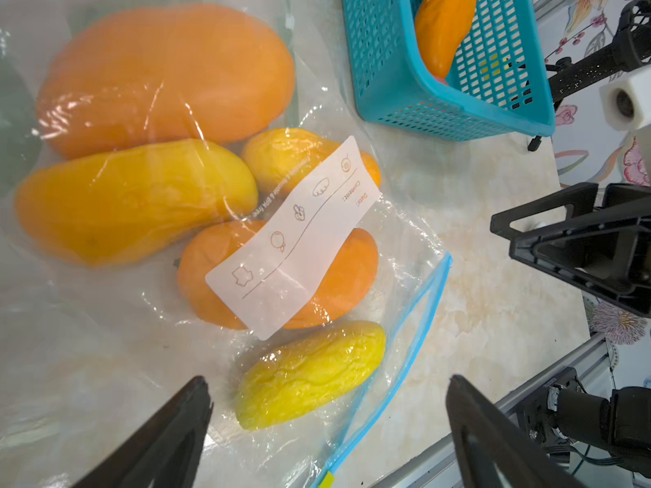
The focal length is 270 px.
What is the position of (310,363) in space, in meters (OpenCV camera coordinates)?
(-0.010, 0.077, 0.190)

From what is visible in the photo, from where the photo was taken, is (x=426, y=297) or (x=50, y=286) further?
(x=426, y=297)

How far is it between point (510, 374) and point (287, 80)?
45.0 cm

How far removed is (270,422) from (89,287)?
0.450 feet

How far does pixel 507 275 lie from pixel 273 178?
407 mm

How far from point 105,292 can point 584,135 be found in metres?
0.896

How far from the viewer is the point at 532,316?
444 mm

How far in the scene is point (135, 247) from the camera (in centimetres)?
14.9

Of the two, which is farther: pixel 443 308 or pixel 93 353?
pixel 443 308

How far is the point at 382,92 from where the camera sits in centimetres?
25.4

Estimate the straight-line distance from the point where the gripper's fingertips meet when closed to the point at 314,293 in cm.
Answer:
8.4

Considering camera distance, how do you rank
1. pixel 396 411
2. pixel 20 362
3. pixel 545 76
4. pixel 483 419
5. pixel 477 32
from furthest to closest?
pixel 477 32
pixel 545 76
pixel 396 411
pixel 20 362
pixel 483 419

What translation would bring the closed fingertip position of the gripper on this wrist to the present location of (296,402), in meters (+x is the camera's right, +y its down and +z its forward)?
(-0.020, 0.050, 0.087)

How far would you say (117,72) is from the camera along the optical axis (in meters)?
0.139

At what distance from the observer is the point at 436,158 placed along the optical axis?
367mm

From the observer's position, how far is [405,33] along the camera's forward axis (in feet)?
0.642

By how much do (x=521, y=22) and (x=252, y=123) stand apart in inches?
15.47

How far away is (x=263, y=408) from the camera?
17.8cm

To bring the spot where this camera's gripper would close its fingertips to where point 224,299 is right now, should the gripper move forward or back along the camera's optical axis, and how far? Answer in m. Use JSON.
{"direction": "forward", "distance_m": 0.056}

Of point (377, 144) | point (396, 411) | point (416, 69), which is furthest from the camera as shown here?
point (377, 144)

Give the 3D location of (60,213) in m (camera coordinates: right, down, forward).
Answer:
(-0.124, -0.013, 0.129)

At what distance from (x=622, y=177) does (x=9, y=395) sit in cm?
92.4

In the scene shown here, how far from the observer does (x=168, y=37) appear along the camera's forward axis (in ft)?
0.492

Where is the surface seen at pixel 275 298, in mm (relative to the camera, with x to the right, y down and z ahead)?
(-30, 30, 164)

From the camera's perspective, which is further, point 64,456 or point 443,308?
point 443,308

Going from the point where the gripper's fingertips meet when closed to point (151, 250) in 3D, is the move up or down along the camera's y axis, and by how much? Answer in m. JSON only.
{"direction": "up", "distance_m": 0.045}

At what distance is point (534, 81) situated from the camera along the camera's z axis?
0.338 m
